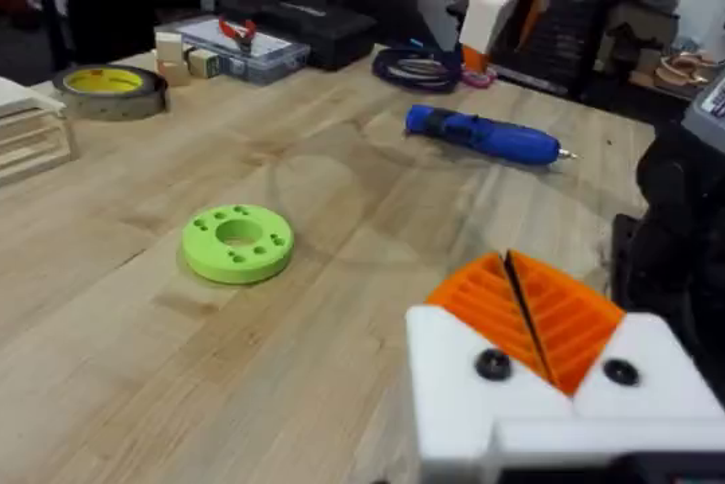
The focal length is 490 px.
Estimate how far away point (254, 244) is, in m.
0.397
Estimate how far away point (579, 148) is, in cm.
72.9
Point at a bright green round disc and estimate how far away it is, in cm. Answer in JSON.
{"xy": [236, 237], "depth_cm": 42.2}
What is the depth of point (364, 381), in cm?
33.6
